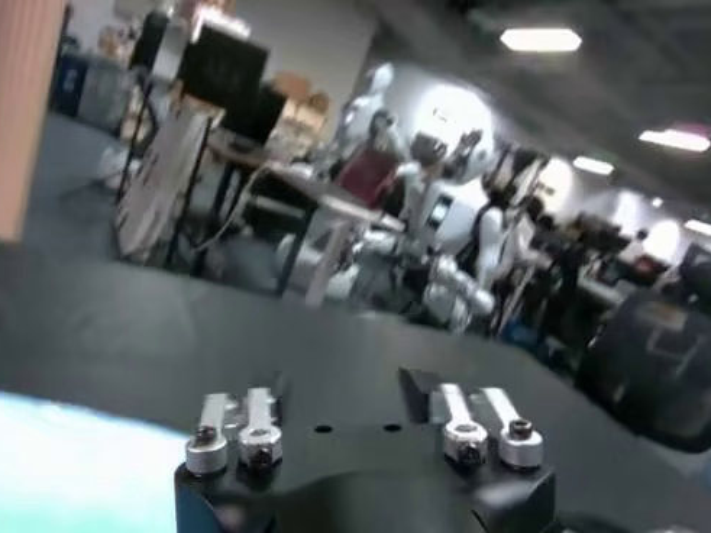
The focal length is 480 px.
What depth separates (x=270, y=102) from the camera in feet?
12.497

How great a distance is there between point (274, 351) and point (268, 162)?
1732 mm

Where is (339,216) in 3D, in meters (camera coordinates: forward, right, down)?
(1.789, -0.062, -0.187)

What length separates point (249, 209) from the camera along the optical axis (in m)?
4.008

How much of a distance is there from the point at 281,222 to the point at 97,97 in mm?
2799

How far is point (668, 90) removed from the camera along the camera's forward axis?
17.665 ft

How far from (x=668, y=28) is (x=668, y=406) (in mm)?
4877

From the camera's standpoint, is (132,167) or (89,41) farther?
(89,41)

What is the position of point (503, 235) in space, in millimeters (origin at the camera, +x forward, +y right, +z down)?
(1977, 600, -127)

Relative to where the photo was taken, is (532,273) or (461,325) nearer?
(461,325)

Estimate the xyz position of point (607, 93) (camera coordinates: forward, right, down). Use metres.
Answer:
(5.664, 2.924, -2.012)

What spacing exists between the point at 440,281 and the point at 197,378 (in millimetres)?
1428

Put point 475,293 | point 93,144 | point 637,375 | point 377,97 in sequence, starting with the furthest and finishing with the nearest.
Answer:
point 93,144 > point 377,97 > point 475,293 > point 637,375

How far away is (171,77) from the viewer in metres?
2.714

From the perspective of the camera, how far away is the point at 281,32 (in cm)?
613.3

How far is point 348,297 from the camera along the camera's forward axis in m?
3.360

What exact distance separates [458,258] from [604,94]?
4762 millimetres

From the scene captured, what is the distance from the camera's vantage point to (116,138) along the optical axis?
16.414 feet

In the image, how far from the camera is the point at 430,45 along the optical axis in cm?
635.7

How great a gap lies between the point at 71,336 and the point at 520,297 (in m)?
3.956

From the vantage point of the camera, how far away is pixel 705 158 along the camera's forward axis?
5.513 meters

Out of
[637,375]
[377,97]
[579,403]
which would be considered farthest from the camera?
[377,97]

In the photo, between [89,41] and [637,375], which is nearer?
[637,375]
